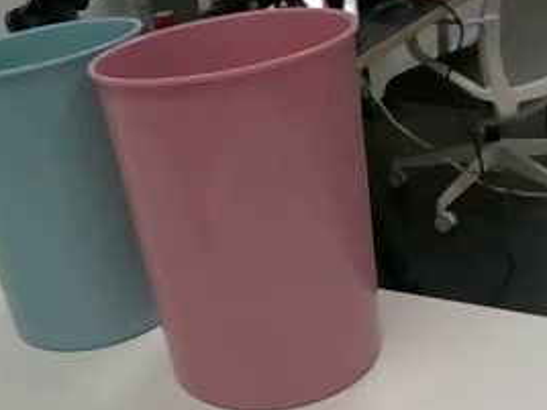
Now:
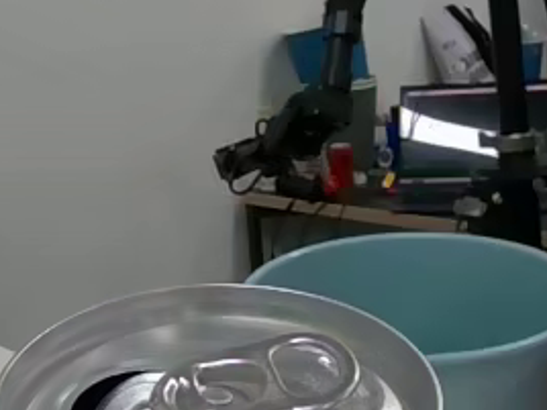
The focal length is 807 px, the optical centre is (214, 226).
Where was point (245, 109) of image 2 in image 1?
out of view
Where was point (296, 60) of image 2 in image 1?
out of view
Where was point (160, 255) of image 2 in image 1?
hidden
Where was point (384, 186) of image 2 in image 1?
hidden
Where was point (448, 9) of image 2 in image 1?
out of view
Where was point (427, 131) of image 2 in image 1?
out of view
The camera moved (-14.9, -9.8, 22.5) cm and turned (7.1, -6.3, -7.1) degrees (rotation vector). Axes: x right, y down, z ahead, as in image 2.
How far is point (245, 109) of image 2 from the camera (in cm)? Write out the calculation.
In image 1: out of view, so can't triangulate
Depth by eye ≈ 197.0 cm
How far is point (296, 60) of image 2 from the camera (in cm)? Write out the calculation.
In image 1: out of view, so can't triangulate
Depth by eye ≈ 202.8 cm
